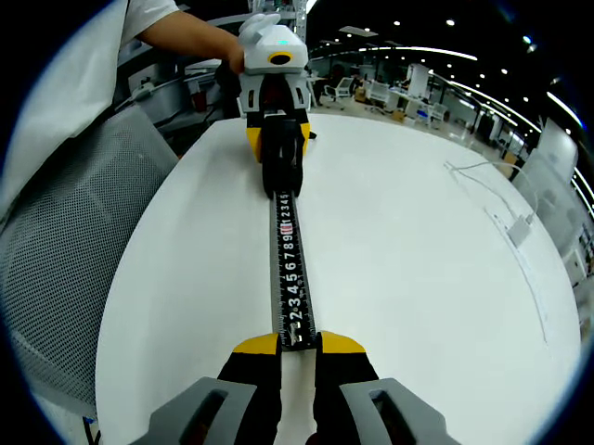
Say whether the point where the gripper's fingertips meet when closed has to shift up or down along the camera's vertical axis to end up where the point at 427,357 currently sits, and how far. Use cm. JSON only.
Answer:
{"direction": "down", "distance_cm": 3.7}

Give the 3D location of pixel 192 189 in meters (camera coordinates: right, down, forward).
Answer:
(-0.143, -0.061, 0.232)

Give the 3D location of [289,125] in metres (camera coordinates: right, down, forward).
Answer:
(-0.011, -0.118, 0.188)

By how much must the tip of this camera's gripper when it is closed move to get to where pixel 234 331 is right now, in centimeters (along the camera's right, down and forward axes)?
(-5.2, 0.9, 0.2)

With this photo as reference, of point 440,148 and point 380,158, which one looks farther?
point 440,148

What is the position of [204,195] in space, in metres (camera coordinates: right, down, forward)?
(-0.119, -0.050, 0.223)

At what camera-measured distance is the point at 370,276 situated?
0.528 feet

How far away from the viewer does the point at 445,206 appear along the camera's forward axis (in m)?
0.233

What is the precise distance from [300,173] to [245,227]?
86 mm

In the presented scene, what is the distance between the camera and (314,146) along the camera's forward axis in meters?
0.319

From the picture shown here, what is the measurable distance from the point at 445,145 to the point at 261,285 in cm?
65.1

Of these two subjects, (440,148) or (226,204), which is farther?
(440,148)

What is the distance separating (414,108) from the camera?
2.924m

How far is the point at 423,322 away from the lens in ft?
0.432

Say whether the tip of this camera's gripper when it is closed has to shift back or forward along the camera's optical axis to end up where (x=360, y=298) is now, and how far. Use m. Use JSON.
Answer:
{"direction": "forward", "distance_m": 0.022}

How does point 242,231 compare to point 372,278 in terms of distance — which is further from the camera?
point 242,231

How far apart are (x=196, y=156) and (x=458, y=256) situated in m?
0.435

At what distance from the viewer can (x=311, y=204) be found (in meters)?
0.217

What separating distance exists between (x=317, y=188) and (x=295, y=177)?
38 mm

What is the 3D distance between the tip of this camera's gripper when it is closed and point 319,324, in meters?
0.014

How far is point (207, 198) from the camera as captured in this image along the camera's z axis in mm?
218

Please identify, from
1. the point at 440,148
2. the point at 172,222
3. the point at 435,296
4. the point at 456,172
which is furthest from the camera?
the point at 440,148

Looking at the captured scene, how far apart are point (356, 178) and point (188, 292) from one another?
0.243 meters

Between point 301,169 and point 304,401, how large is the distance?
21.9cm

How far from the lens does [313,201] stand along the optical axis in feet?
0.723

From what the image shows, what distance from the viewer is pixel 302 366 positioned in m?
0.113

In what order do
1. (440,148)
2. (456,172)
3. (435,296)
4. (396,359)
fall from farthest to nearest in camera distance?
1. (440,148)
2. (456,172)
3. (435,296)
4. (396,359)
